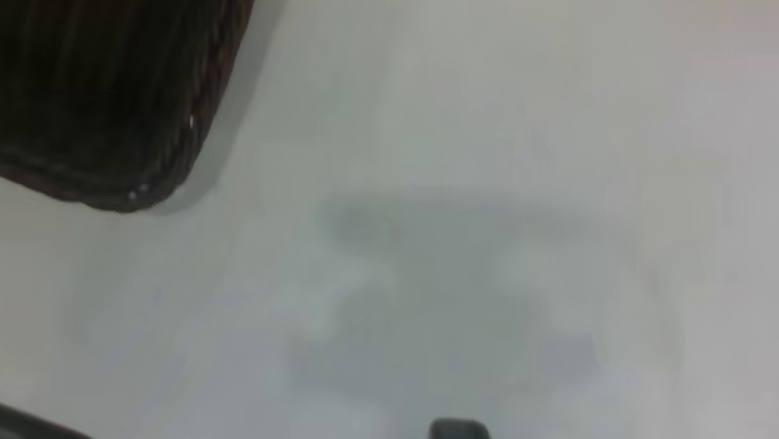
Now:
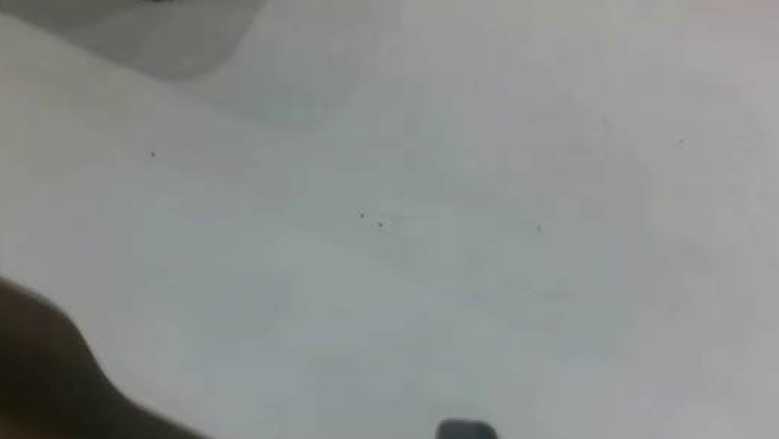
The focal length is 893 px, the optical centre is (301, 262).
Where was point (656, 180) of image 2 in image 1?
[623, 269]
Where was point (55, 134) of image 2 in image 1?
[69, 284]
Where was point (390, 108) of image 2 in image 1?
[371, 222]
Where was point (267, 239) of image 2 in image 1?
[268, 363]
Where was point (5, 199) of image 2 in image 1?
[36, 351]
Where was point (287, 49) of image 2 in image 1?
[269, 171]
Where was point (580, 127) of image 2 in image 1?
[552, 222]
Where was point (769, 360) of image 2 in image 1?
[717, 430]
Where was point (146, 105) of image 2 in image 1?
[145, 245]
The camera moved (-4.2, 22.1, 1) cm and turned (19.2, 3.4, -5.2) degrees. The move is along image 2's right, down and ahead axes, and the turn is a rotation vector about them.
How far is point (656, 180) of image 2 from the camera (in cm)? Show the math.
In image 1: (623, 269)
Lens distortion: small
Without the rotation = (623, 269) rotated by (-19.2, -3.4, 5.2) degrees = (567, 606)
Shift in y = 606 - 180 = 426 px
Pixels from centre = 606 - 262 = 344 px
Depth = (focal length * move down - pixels from centre * move ahead) / shift = (893 * 22.1 - 344 * 1) / 426 = (19735.3 - 344) / 426 = 19391.3 / 426 = 45.5 cm
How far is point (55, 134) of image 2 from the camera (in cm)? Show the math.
In image 1: (69, 284)
Lens distortion: small
Without the rotation = (69, 284) rotated by (-19.2, -3.4, 5.2) degrees = (-21, 574)
Shift in y = 574 - 134 = 440 px
Pixels from centre = 574 - 262 = 312 px
Depth = (focal length * move down - pixels from centre * move ahead) / shift = (893 * 22.1 - 312 * 1) / 440 = (19735.3 - 312) / 440 = 19423.3 / 440 = 44.1 cm
